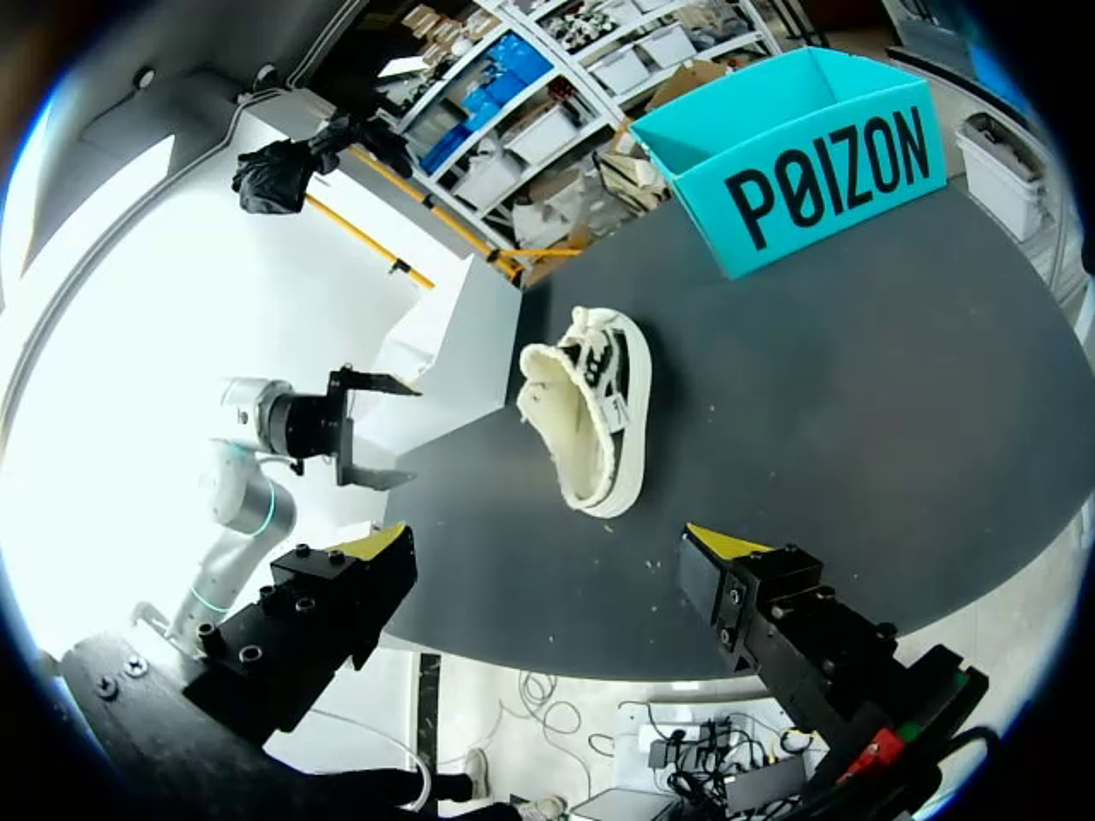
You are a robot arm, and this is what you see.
Input: Does the right side of the frame lie nearer to the teal box seen at (784, 153) than the left side does?
1) yes
2) no
Output: 1
Input: Swinging the camera left or right: which one points it more away from the teal box seen at (784, 153)?
1) right
2) left
Output: 2
